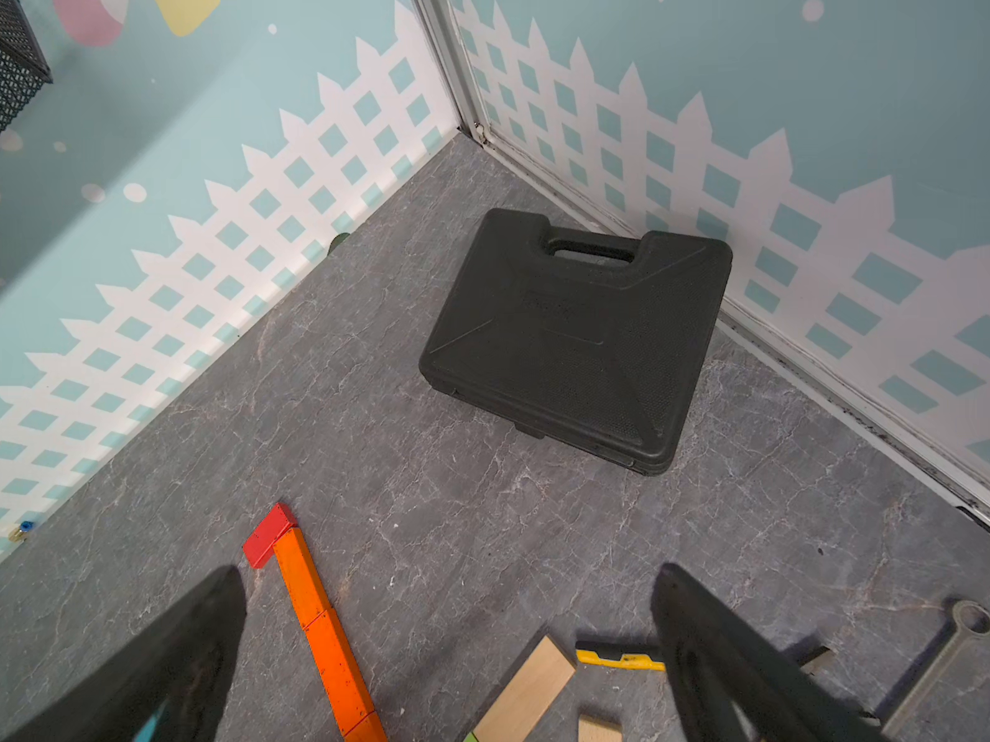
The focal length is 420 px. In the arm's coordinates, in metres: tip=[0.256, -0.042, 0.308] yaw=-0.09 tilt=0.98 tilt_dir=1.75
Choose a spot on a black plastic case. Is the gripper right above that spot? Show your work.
Black plastic case: at (569, 340)
Going straight down, the gripper lands at: (586, 590)
Gap right in the picture ≈ 0.018 m (measured parallel to the ground, though from here the point appears left of the landing spot)
Gap up in the picture ≈ 0.182 m
Picture right, in the arm's axes = (cos(yaw), sin(yaw)) = (cos(-0.09), sin(-0.09)) = (0.996, -0.090)
Picture up, in the arm's axes = (-sin(yaw), cos(yaw)) = (0.090, 0.996)
Move = gap right × picture right + gap up × picture up = 0.018 × (0.996, -0.090) + 0.182 × (0.090, 0.996) = (0.034, 0.180) m
Target = tip + move = (0.256, -0.042) + (0.034, 0.180) = (0.290, 0.138) m
Length of the move = √(0.034² + 0.180²) = 0.183 m
Lined up (within 0.02 m)? 0.183 ≥ 0.02, so no
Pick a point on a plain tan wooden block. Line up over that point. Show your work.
Plain tan wooden block: at (544, 674)
Going straight down, the gripper lands at: (586, 590)
Gap right in the picture ≈ -0.037 m
Gap up in the picture ≈ -0.055 m
Picture right, in the arm's axes = (cos(yaw), sin(yaw)) = (cos(-0.09), sin(-0.09)) = (0.996, -0.090)
Picture up, in the arm's axes = (-sin(yaw), cos(yaw)) = (0.090, 0.996)
Move = gap right × picture right + gap up × picture up = -0.037 × (0.996, -0.090) + (-0.055) × (0.090, 0.996) = (-0.042, -0.051) m
Target = tip + move = (0.256, -0.042) + (-0.042, -0.051) = (0.214, -0.093) m
Length of the move = √((-0.042)² + (-0.051)²) = 0.066 m
Already lined up (within 0.02 m)? 0.066 ≥ 0.02, so no
